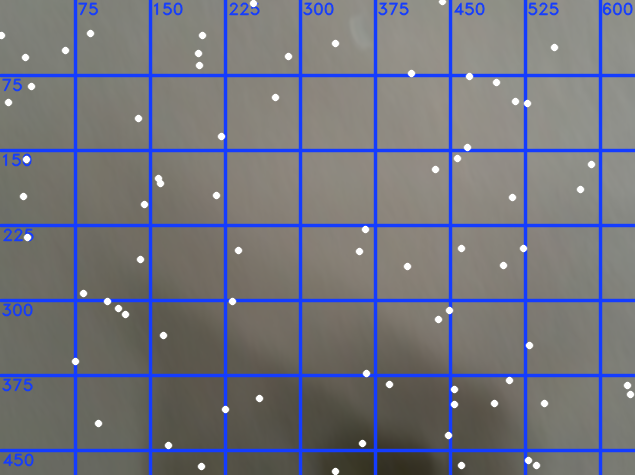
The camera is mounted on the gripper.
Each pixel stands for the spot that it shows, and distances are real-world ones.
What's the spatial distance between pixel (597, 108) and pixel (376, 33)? 3.8 centimeters
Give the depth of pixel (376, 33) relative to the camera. 12.8 centimeters
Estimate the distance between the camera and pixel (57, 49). 13.4 centimeters
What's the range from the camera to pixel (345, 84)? 13.1 centimeters
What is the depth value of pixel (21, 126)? 13.8 centimeters
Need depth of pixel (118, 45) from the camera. 13.3 centimeters
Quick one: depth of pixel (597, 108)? 12.7 centimeters
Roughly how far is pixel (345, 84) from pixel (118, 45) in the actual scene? 3.8 centimeters
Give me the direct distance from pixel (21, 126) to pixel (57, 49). 1.5 centimeters
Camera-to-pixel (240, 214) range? 13.8 centimeters
